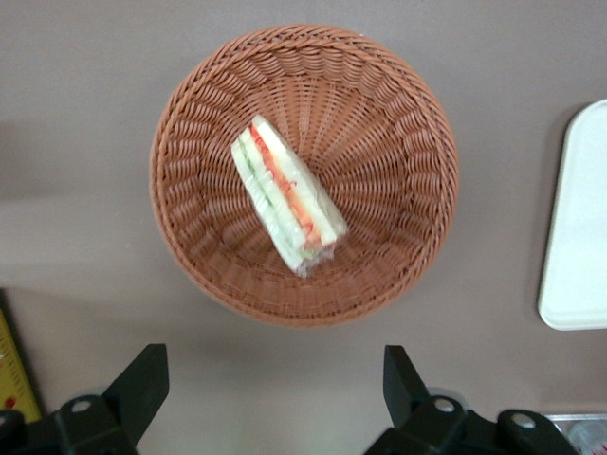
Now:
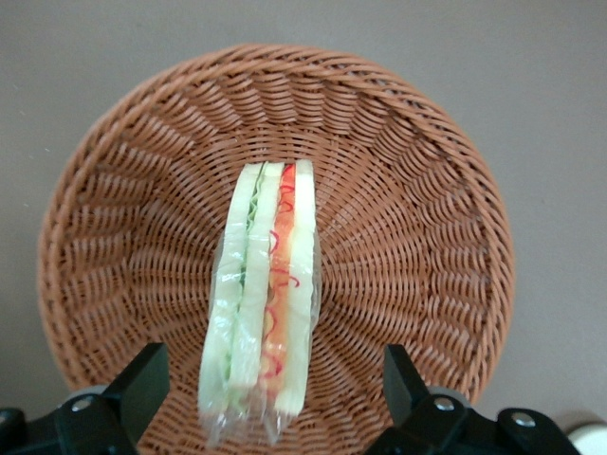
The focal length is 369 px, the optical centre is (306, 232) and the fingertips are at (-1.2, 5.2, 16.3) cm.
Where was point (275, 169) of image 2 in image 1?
[246, 134]
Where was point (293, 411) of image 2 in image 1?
[332, 241]
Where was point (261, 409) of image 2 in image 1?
[318, 251]
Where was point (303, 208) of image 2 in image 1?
[272, 143]
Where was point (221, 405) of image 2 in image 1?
[299, 260]
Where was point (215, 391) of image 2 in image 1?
[293, 256]
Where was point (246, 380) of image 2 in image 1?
[301, 242]
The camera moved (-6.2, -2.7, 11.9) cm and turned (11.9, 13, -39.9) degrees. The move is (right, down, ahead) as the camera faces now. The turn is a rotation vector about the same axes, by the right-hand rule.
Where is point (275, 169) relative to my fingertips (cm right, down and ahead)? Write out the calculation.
Match in image 1: (246, 134)
Lens distortion: small
Corrected for the turn = (246, 134) rotated by (-11.9, -13, 39.9) degrees = (220, 161)
Shift in x = 220 - 275 = -55 px
Pixels from centre = 220 - 306 = -86 px
Depth = (focal length × move right - pixels from centre × move ahead) / shift = (369 × (-6.2) - (-86) × 11.9) / (-55) = (-2287.8 - (-1023.4)) / (-55) = -1264.4 / (-55) = 23.0 cm
Right of the camera = (x - centre x) × depth / focal length = (275 - 306) × 23.0 / 369 = -1.9 cm
Down from the camera = (y - centre y) × depth / focal length = (169 - 232) × 23.0 / 369 = -3.9 cm
Offset = (right, down, depth) - fingertips = (-1.9, -3.9, 23.0) - (-1.2, 5.2, 16.3) = (-0.7, -9.1, 6.7) cm
Is that point where the fingertips would close? no
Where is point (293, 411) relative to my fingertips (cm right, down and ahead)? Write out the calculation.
Match in image 1: (332, 241)
Lens distortion: small
Corrected for the turn = (332, 241) rotated by (-11.9, -13, 39.9) degrees = (215, 300)
Shift in y = 300 - 411 = -111 px
Pixels from centre = 300 - 232 = 68 px
Depth = (focal length × move down - pixels from centre × move ahead) / shift = (369 × (-2.7) - 68 × 11.9) / (-111) = (-996.3 - 809.2) / (-111) = -1805.5 / (-111) = 16.3 cm
Right of the camera = (x - centre x) × depth / focal length = (293 - 306) × 16.3 / 369 = -0.6 cm
Down from the camera = (y - centre y) × depth / focal length = (411 - 232) × 16.3 / 369 = 7.9 cm
Offset = (right, down, depth) - fingertips = (-0.6, 7.9, 16.3) - (-1.2, 5.2, 16.3) = (0.6, 2.7, 0.0) cm
Is that point where the fingertips would close? no
